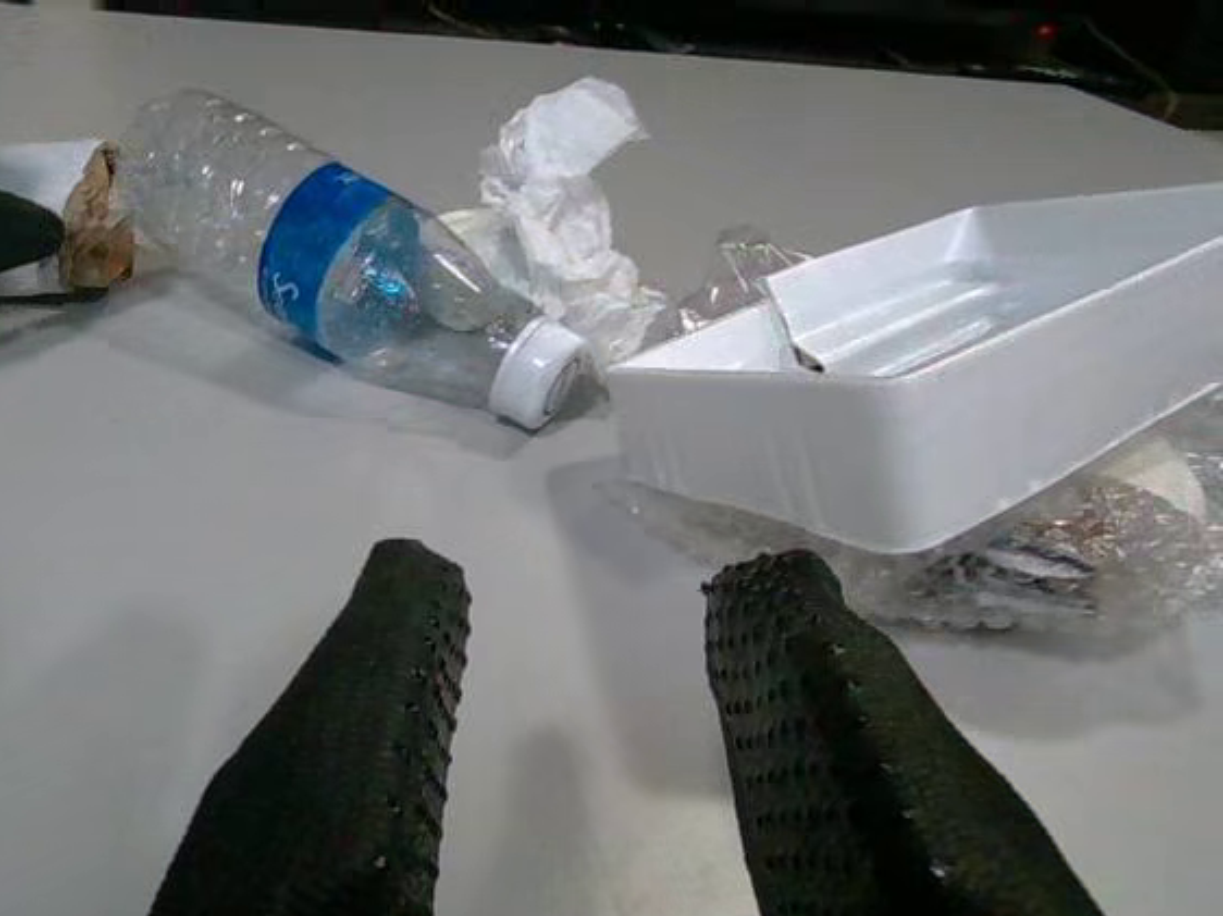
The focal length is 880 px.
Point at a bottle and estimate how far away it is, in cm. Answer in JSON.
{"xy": [360, 270], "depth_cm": 24.4}
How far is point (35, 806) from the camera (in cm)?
14.5
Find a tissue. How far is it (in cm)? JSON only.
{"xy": [542, 229], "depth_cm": 24.5}
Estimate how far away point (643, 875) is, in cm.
14.6
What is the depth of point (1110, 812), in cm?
16.4
